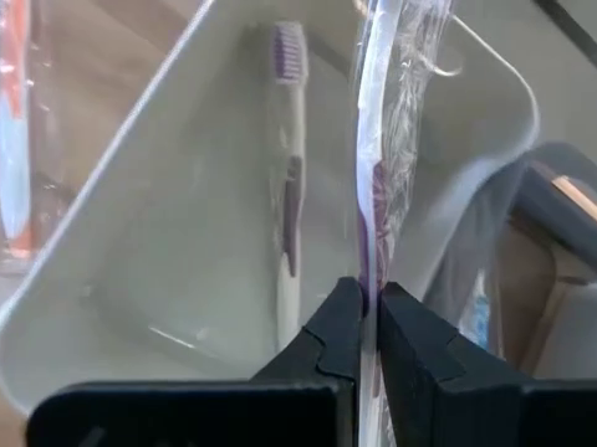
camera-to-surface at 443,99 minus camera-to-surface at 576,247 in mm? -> -35 millimetres
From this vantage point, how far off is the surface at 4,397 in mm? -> 206 millimetres
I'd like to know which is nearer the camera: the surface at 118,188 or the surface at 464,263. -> The surface at 118,188
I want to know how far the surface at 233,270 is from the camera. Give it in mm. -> 225 millimetres
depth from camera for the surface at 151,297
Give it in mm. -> 215 millimetres
